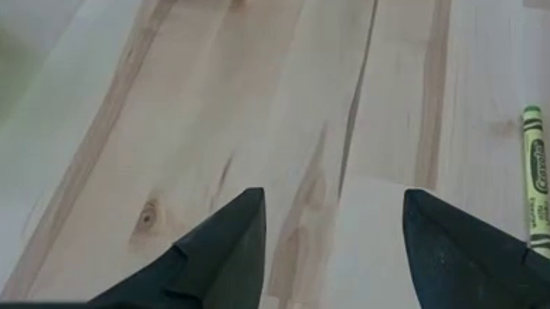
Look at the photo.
Q1. To retreat from the yellow-green crayon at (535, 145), should a gripper at the image's centre head right or left in the picture?
[a] left
[b] right
A1. a

Q2. To centre the yellow-green crayon in view, should the wrist camera pan left or right?
[a] right
[b] left
A2. a

